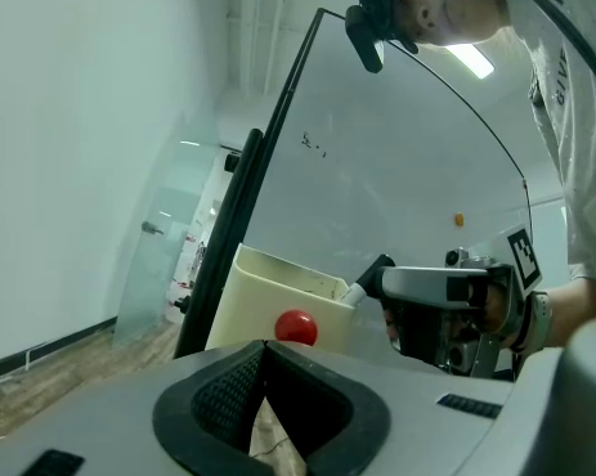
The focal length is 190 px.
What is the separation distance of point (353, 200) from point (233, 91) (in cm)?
337.2

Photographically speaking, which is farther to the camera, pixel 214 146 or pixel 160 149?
pixel 214 146

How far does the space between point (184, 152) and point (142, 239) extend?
1093 millimetres

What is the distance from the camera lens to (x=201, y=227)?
2.539 metres

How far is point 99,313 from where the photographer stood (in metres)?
1.081

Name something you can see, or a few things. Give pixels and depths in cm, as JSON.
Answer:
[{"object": "box", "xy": [249, 301], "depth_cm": 14.1}]

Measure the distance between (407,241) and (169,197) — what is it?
215.7cm

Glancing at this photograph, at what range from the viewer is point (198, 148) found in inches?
82.77

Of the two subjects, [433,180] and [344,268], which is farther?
[433,180]

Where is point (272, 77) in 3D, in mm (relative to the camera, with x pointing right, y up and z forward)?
(-298, 2435, 2478)

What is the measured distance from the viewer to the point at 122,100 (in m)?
0.874

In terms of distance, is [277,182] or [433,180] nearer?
[277,182]

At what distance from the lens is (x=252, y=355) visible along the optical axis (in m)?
0.088

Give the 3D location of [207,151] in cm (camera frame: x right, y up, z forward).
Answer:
(-115.5, 117.6, 227.9)

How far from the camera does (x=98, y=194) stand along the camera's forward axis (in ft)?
3.024

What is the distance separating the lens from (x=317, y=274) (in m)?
0.218

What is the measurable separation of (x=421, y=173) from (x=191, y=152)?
2.352 meters

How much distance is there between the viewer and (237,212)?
0.250m
